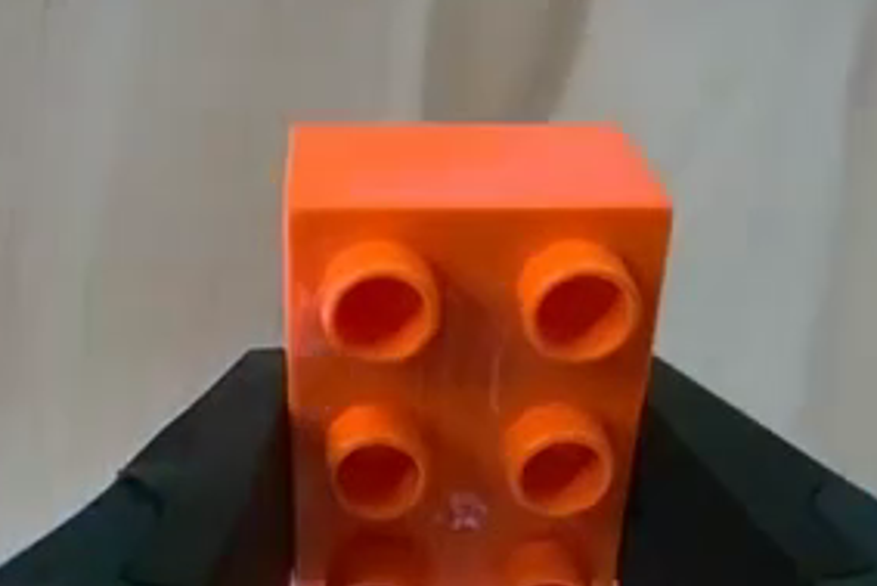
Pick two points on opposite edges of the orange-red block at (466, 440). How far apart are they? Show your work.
Real span ≈ 2.9 cm
Edge pixels: (295, 440), (633, 440)
Span in the image = 633 − 295 = 338 px
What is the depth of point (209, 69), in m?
0.170
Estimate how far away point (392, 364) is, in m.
0.081
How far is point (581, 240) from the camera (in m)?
0.078
